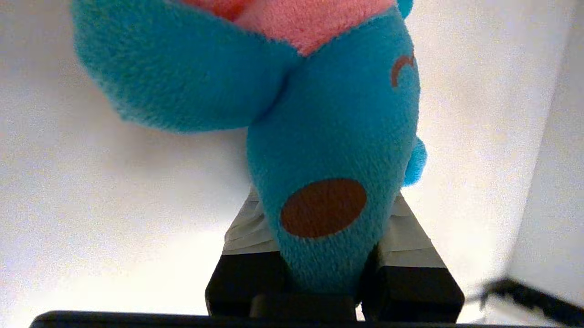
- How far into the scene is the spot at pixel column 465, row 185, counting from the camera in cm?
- 35 centimeters
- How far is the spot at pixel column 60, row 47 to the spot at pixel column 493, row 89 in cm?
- 41 centimeters
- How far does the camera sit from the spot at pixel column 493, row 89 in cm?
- 35 centimeters
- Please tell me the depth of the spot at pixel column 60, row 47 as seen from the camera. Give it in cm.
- 13 centimeters
